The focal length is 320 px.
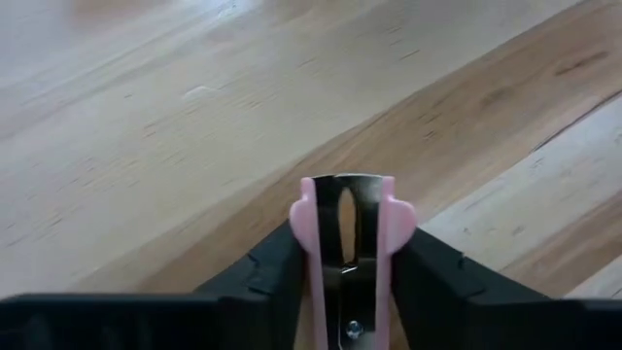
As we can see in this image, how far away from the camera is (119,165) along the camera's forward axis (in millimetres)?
104

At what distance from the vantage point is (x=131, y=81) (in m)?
0.112

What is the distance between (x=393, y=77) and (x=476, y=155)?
4.0 centimetres

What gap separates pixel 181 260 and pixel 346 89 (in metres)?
0.079

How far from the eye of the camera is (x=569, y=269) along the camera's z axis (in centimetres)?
9.8

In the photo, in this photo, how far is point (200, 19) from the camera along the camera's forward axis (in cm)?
11.8

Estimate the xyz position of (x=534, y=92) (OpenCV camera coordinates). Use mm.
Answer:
(79, -31, 112)

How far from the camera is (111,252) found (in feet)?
0.319

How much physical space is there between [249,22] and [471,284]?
11.2 centimetres

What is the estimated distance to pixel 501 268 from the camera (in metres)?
0.097

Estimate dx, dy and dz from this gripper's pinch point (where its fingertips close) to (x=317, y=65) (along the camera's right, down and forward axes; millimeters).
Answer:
(-9, -60, 4)

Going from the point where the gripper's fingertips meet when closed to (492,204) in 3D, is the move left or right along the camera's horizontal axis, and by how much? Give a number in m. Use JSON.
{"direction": "right", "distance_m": 0.048}

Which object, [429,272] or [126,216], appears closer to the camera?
[429,272]

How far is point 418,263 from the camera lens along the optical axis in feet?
0.242

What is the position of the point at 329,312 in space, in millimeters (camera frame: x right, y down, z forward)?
(5, 38, 88)

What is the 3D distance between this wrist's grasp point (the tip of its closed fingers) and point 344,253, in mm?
20

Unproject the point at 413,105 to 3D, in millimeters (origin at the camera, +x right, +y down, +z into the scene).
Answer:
(35, -25, 110)

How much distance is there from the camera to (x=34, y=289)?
0.094 meters

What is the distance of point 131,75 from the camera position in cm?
11.2

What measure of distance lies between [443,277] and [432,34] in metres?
0.093

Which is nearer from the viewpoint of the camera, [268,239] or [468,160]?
[268,239]

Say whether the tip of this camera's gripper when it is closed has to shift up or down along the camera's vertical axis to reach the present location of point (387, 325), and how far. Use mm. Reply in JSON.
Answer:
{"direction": "down", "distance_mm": 22}

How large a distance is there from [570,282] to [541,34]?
0.090m

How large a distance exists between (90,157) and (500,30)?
0.154 meters
